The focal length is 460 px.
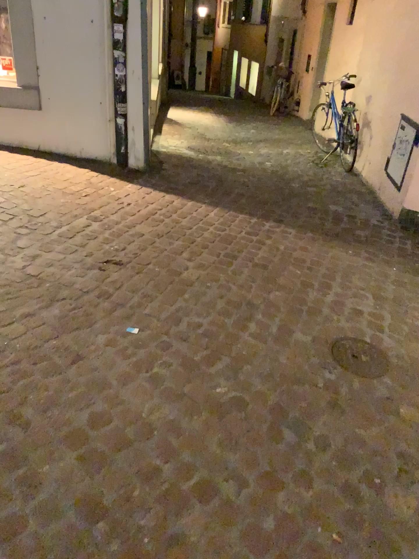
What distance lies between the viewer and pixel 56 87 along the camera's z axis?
4.07 meters

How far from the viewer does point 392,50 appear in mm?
4352

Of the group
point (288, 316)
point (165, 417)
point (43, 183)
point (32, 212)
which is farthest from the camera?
point (43, 183)

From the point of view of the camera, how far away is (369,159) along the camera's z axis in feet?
15.5

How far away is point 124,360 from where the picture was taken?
6.56 feet

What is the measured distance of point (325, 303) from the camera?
2.66 m

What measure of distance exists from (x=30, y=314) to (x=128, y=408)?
767mm

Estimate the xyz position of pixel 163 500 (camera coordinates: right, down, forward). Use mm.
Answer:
(-140, 703, 1433)

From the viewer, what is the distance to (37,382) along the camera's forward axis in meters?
1.80

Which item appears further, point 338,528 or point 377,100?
point 377,100

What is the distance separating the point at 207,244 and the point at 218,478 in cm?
182

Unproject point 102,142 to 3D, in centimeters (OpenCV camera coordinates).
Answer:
(-98, -122, 428)

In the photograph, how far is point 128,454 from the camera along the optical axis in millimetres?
1563

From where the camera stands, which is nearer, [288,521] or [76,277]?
[288,521]

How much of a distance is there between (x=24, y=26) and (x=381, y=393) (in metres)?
3.93

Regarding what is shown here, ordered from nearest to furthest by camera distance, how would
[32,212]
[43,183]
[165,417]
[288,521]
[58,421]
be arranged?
[288,521] → [58,421] → [165,417] → [32,212] → [43,183]

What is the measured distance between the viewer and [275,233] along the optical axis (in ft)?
11.2

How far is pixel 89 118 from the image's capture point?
4188 mm

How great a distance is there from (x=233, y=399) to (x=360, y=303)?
1.18 meters

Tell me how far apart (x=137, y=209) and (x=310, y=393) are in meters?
2.05

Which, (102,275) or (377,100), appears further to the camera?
(377,100)

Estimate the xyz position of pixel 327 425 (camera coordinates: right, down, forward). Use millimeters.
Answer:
(471, 605, 1834)

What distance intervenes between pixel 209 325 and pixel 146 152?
266 centimetres
